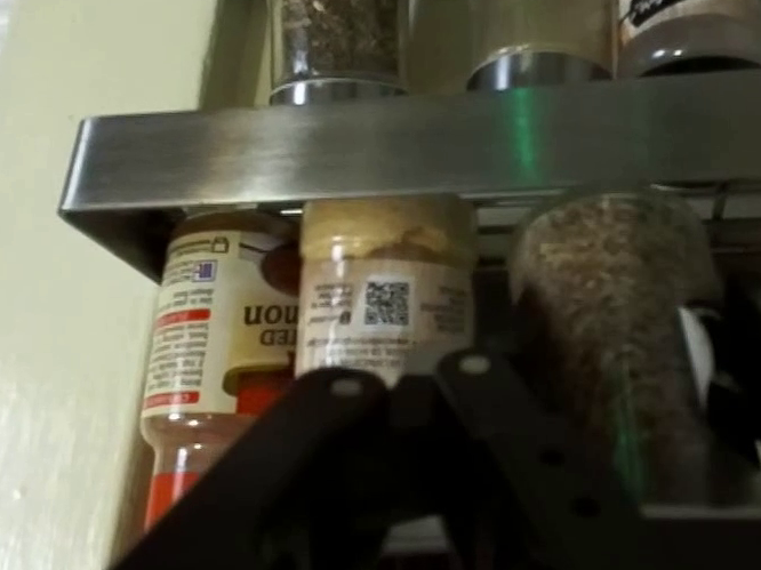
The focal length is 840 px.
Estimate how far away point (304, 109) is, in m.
0.188
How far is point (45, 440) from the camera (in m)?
0.239
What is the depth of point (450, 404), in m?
0.116
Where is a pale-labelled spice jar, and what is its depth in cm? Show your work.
Pixel: (386, 243)
Opposite edges: (301, 285), (472, 292)
Apparent size = √((472 - 301)² + (292 - 285)²) = 171 px
Real size ≈ 3.9 cm
Depth = focal length × real size / apparent size = 840 × 3.9 / 171 = 19.2 cm
